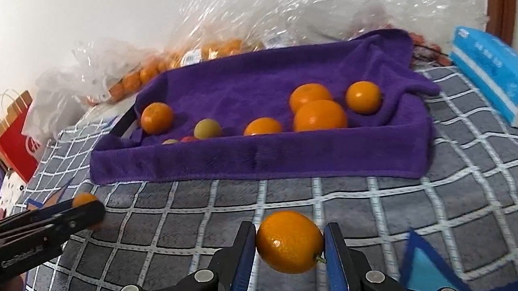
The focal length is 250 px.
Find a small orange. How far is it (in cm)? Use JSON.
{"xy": [304, 94], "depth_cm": 22.5}
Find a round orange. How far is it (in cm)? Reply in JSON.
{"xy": [288, 240], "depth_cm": 10.4}
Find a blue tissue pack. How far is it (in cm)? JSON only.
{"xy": [486, 49], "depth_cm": 19.9}
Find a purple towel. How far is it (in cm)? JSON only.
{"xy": [243, 88], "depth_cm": 31.5}
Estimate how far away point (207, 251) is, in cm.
15.8
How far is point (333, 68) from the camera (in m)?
0.306
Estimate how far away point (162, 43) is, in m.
0.454
